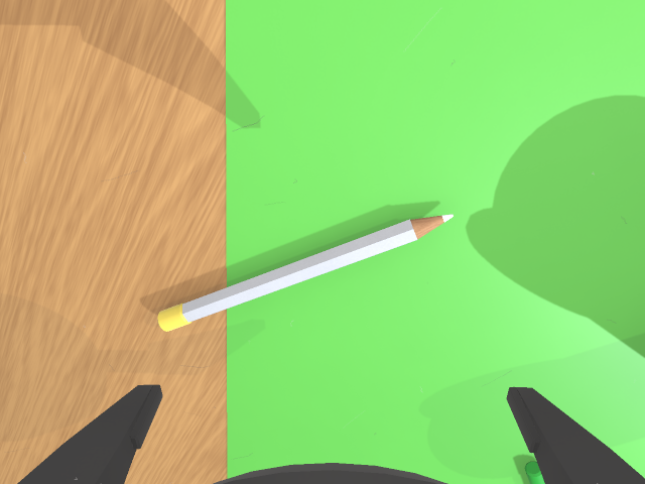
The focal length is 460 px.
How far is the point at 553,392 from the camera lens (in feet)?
0.73

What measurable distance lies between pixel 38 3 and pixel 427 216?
0.16 metres

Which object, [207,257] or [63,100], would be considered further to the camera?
[207,257]

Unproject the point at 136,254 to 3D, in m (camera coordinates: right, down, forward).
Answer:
(-0.081, 0.005, 0.198)

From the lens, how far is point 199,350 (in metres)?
0.22

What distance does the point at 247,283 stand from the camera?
194 mm

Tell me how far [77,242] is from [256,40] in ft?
0.38

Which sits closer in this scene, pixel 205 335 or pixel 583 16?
pixel 583 16

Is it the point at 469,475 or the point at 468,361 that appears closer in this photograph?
the point at 468,361

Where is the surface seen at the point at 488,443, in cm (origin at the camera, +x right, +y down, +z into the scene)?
(8.7, 10.6, 24.1)

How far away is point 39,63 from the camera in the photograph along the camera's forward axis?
164 millimetres

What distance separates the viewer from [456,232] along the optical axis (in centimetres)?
18.6

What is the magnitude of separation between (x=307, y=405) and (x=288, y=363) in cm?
2.9

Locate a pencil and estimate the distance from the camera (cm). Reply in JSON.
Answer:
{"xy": [299, 271], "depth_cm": 18.7}

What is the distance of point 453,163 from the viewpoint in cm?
17.3

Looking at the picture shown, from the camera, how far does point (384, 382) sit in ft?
0.74

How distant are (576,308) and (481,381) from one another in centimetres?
5.6

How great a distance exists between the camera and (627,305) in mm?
199
